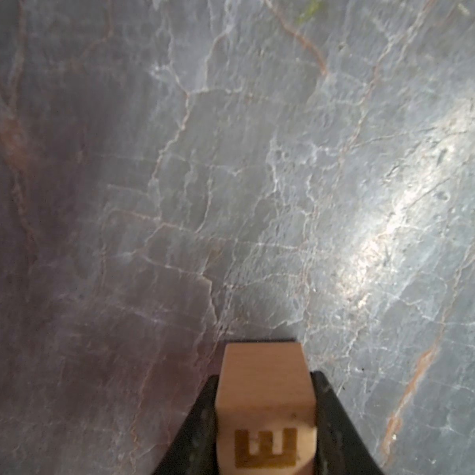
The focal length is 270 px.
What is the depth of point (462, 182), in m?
0.09
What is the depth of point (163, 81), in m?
0.08
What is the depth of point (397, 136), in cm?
9.0
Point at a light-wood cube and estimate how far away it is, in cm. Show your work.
Location: (265, 394)
Endpoints: (215, 408), (315, 408)
Size in the image = 315 - 215 = 100 px
Real size ~ 2.9 cm
Distance from the camera = focal length * real size / size in the image = 270 * 2.9 / 100 = 7.8 cm
